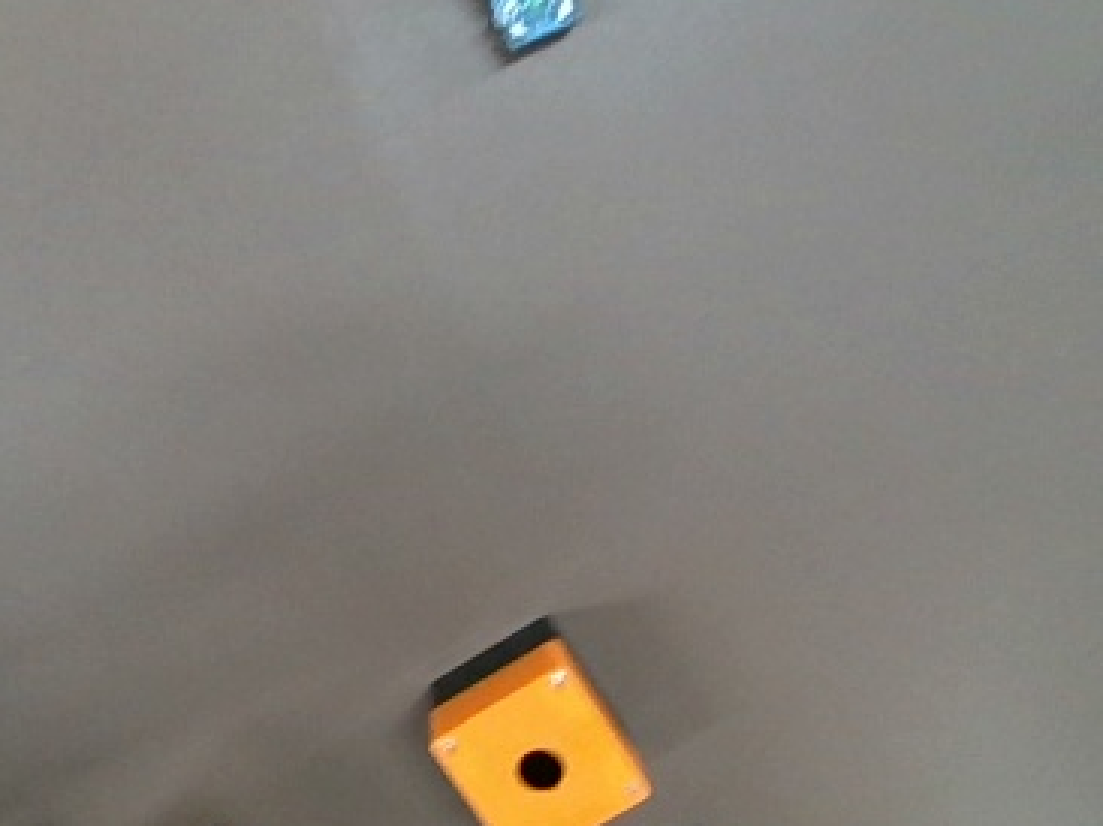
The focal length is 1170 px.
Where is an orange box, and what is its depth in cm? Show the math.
Position in the image: (522, 740)
Edge pixels: (463, 791), (599, 702)
Size in pixels = √((599 - 463)² + (791 - 702)²) = 163 px
Actual size ≈ 7.4 cm
Depth = focal length · actual size / size in pixels = 1170 · 7.4 / 163 = 53.1 cm
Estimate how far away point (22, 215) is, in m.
0.54
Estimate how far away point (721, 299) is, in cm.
53.8
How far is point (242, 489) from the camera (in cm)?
56.8
